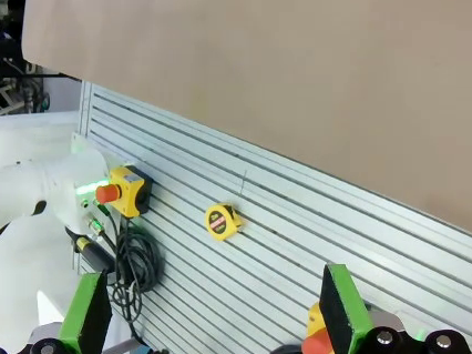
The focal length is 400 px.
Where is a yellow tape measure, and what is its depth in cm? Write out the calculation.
Position in the image: (224, 221)
Edges: (212, 207), (231, 234)
Size in pixels = √((231 - 212)² + (234 - 207)²) = 33 px
Physical size ≈ 5.5 cm
Depth = focal length × physical size / size in pixels = 400 × 5.5 / 33 = 66.7 cm
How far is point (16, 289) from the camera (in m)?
1.81
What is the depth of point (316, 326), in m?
0.50
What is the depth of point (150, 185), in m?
0.80
